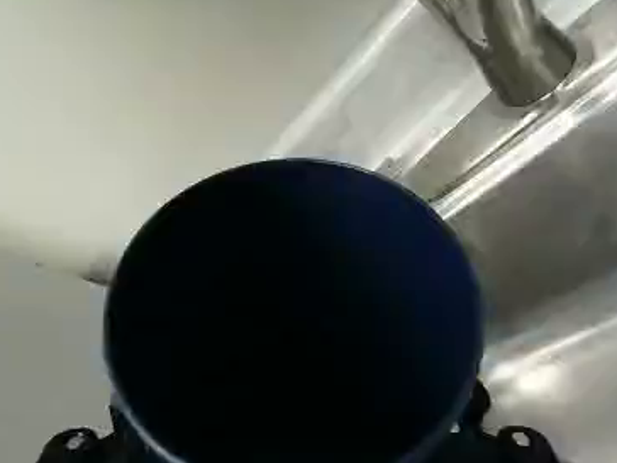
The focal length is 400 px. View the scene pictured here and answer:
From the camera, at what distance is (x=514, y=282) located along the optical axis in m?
0.40

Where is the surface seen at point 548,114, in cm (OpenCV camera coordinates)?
(17.2, -8.3, 30.2)

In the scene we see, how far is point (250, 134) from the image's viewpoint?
0.45 metres

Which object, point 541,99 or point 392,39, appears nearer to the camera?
point 541,99

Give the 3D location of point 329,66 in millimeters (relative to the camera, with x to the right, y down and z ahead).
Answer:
(20, -160, 407)

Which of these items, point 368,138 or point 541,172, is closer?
point 541,172

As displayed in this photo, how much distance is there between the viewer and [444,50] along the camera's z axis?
0.38m

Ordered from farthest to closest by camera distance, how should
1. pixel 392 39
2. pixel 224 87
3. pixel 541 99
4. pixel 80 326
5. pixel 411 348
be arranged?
pixel 80 326, pixel 224 87, pixel 392 39, pixel 541 99, pixel 411 348

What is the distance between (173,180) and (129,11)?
0.18 meters

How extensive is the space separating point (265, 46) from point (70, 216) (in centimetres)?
32.5

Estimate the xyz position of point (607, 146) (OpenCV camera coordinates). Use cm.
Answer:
(21.6, -6.1, 30.3)

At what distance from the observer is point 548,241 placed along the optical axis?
0.37m

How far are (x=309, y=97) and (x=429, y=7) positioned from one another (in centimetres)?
17.4

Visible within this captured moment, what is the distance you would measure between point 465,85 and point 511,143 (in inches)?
4.09

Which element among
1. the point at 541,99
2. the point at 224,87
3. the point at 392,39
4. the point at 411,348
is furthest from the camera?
the point at 224,87

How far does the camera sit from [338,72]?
1.337 feet

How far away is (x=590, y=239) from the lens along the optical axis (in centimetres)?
36.4

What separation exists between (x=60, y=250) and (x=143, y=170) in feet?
0.64

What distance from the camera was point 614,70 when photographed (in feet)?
0.92

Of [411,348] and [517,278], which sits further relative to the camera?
[517,278]

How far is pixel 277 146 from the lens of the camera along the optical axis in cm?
45.2

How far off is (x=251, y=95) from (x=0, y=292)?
0.34 m

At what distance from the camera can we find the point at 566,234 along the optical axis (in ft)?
1.18
